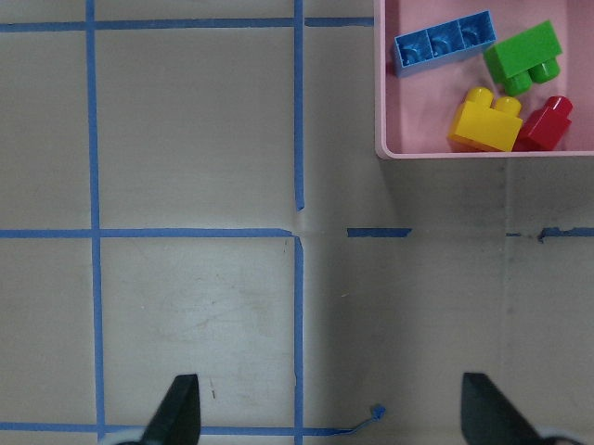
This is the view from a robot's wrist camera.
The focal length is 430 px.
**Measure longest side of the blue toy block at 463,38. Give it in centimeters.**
10.6

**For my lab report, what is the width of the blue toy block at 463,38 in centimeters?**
3.9

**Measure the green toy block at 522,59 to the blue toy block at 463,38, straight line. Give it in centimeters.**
6.5

